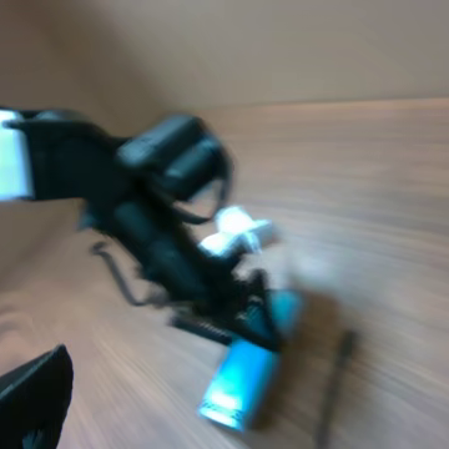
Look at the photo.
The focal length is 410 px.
Input: Lining up with the phone at (246,382) — what's the left/right and up/down move for the gripper (m)?
Output: 0.02 m left; 0.21 m down
Input: Approach-axis distance from fingertips to the phone at (246,382), please. Answer in m.
Output: 0.20 m
